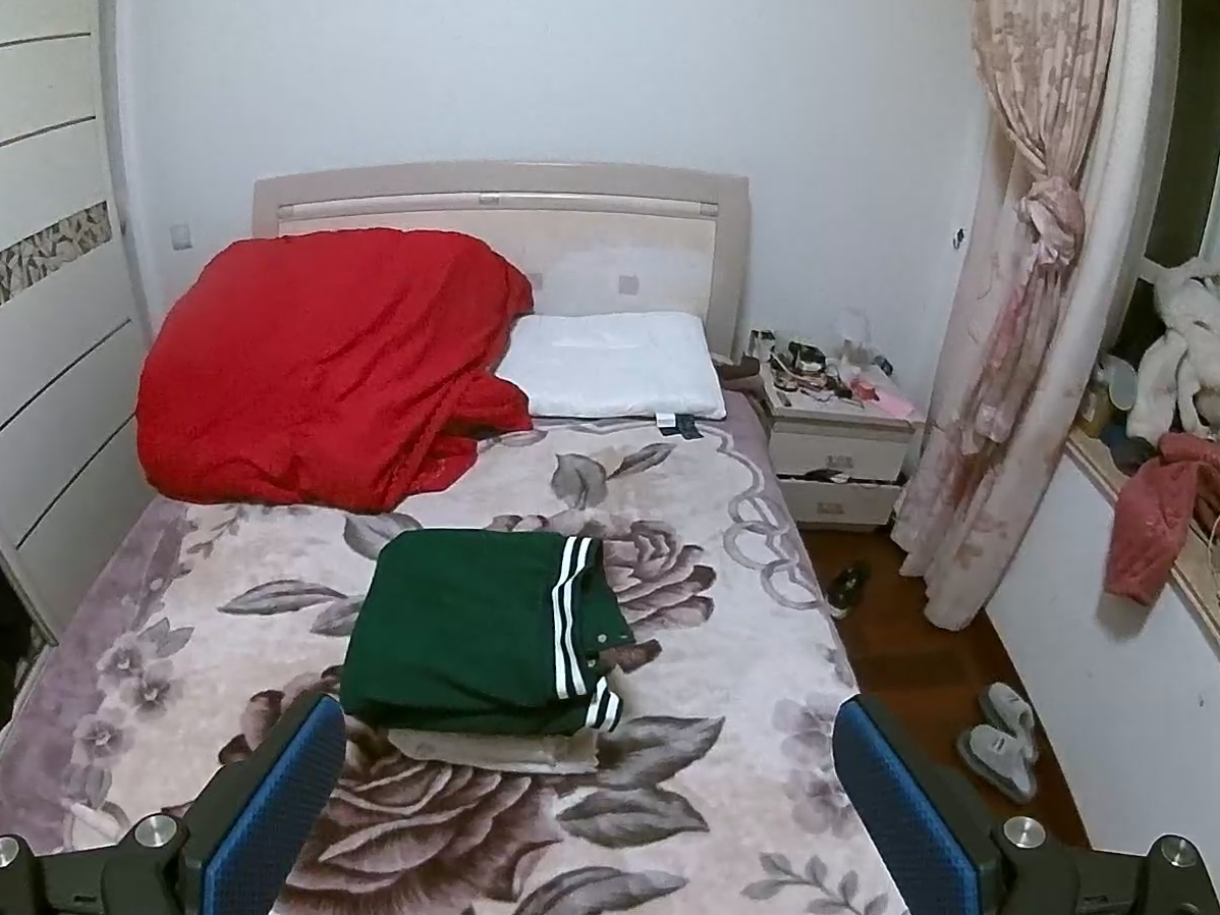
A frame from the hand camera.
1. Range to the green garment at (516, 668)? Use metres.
0.856
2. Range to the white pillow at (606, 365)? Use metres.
1.745
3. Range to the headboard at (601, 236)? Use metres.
1.633
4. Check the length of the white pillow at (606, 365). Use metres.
0.624
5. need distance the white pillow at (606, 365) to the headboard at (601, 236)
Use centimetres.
37.2
